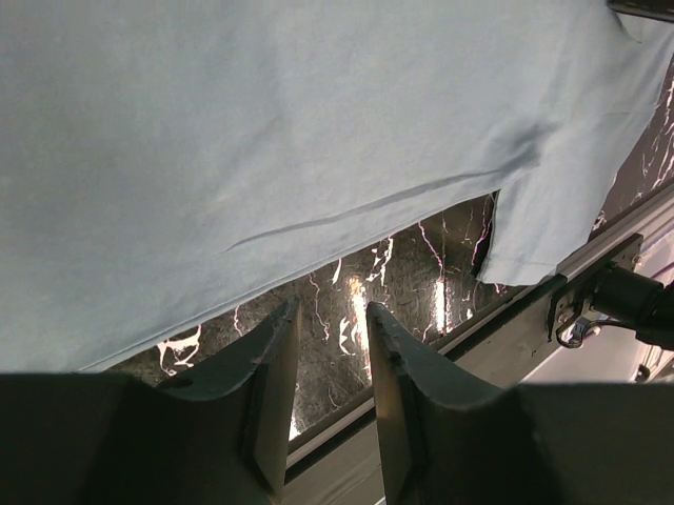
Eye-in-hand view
Query: Relative to the hand, does the cloth at (202, 149) fall on the left or right?
Result: left
Query: How far must the jaws travel forward to reach the level of the cloth at (202, 149) (millimetres)? Just the number.
Result: 82
